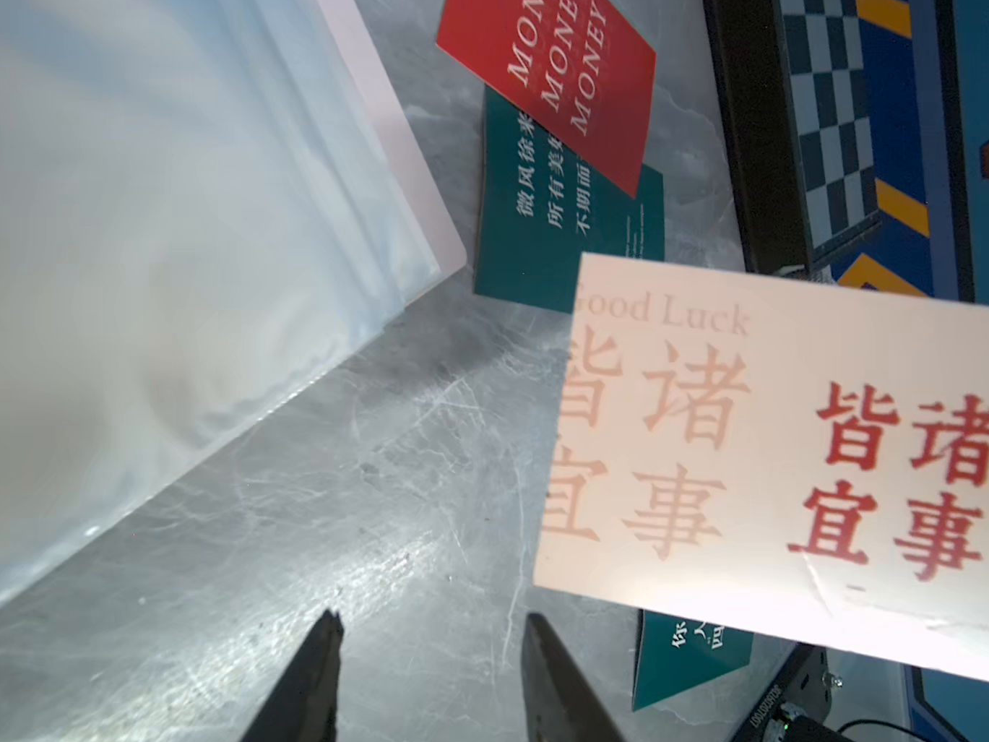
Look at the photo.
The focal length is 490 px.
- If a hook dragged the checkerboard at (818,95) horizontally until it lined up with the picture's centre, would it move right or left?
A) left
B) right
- A
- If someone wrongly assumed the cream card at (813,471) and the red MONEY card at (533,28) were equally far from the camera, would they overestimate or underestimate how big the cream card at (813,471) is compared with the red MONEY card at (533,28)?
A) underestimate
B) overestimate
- B
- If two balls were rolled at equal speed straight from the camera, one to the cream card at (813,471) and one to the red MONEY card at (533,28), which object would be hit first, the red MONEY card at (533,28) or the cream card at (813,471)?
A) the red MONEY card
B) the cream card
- B
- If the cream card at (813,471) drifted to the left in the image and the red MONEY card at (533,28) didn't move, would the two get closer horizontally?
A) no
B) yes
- B
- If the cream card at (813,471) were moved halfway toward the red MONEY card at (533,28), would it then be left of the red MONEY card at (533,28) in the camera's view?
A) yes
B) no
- B
